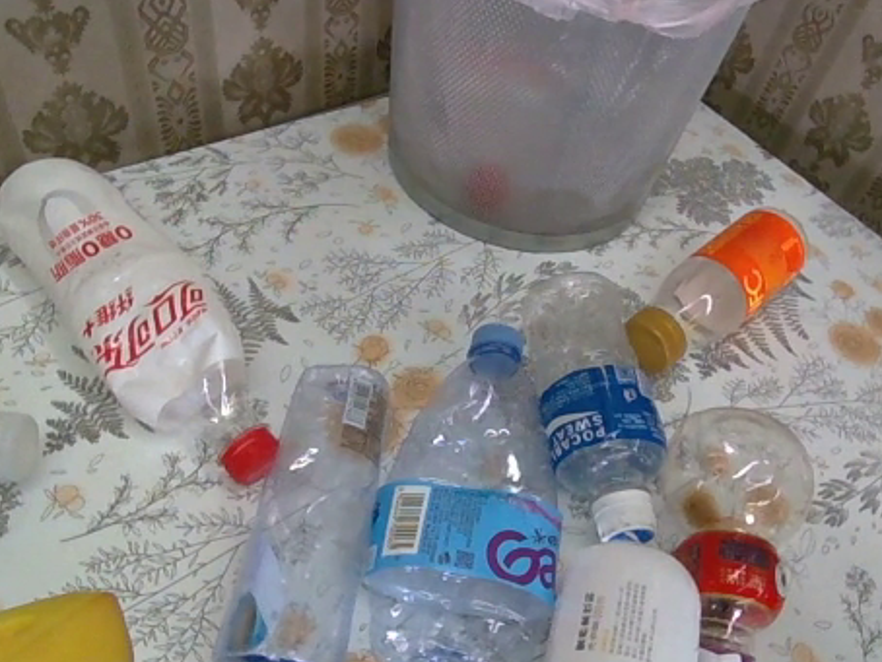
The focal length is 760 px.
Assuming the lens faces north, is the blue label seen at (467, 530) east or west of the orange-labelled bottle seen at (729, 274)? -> West
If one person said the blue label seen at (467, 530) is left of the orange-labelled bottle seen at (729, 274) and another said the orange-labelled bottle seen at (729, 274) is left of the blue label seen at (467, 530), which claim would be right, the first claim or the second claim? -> The first claim
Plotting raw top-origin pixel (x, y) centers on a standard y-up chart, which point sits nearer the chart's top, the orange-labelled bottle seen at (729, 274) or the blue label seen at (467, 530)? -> The blue label
